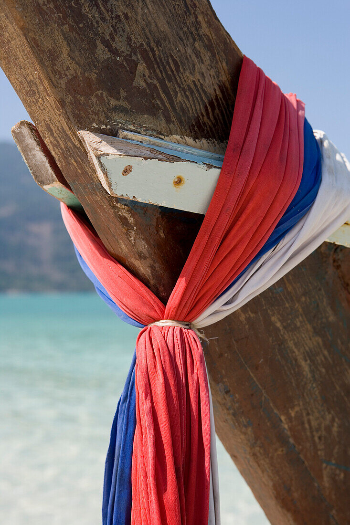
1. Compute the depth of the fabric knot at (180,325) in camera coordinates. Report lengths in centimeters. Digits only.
104.9
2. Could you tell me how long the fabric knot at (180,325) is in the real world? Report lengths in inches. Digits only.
3.6
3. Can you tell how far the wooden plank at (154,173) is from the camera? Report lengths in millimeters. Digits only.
991
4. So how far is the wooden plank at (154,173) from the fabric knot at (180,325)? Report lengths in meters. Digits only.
0.233
